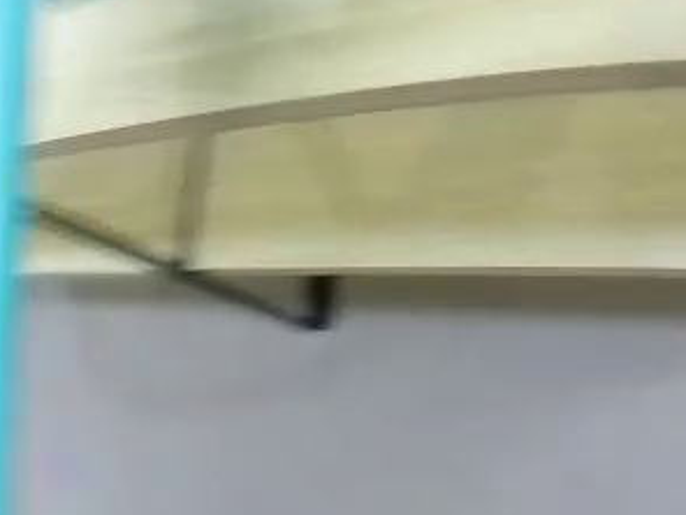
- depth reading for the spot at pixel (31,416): 77.7 cm
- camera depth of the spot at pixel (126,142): 30.7 cm
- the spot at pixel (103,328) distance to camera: 75.6 cm
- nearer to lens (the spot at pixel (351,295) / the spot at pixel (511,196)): the spot at pixel (511,196)
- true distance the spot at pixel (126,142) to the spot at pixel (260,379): 37.5 cm
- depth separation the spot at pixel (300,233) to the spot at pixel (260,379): 18.3 cm
